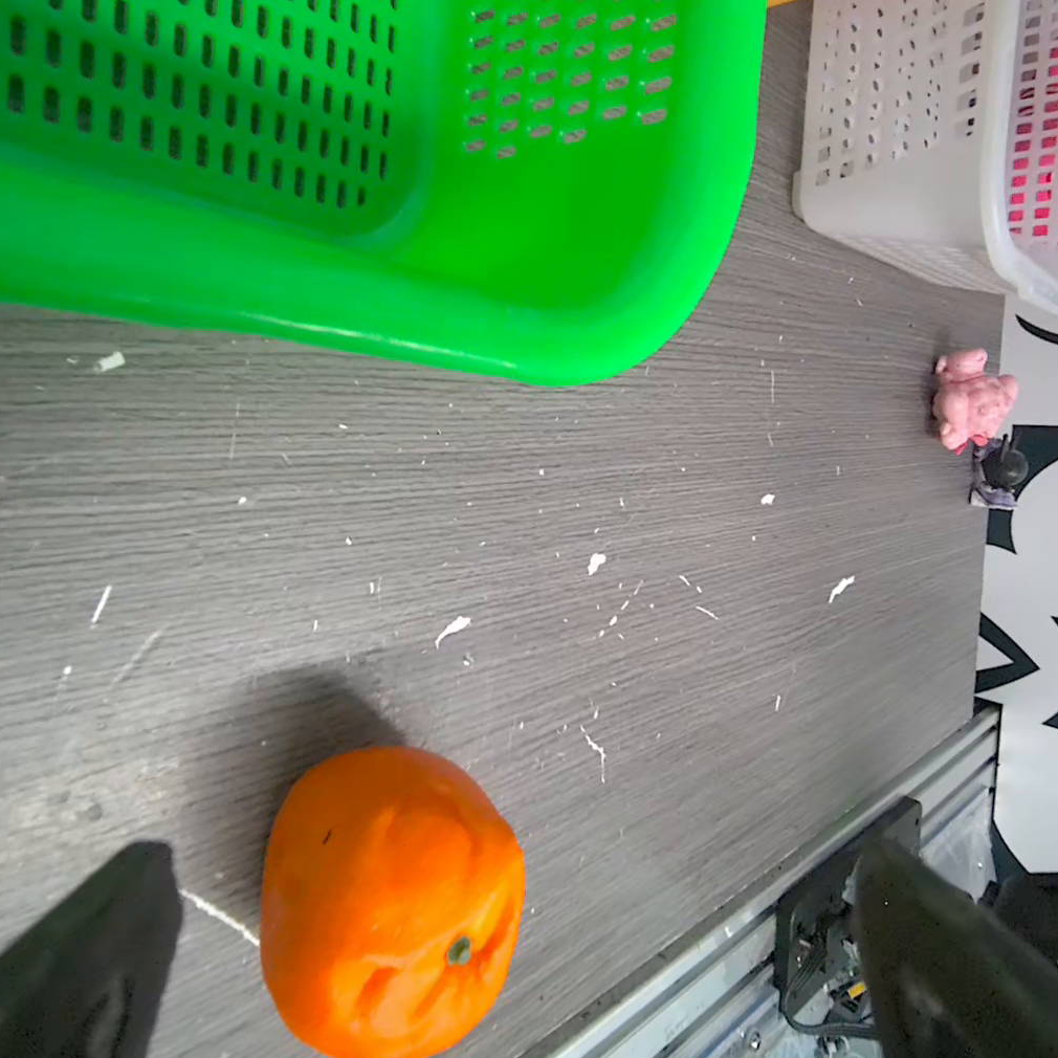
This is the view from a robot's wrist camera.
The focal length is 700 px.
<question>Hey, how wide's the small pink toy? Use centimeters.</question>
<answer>6 cm</answer>
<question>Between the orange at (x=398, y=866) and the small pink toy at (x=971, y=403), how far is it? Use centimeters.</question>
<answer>50 cm</answer>
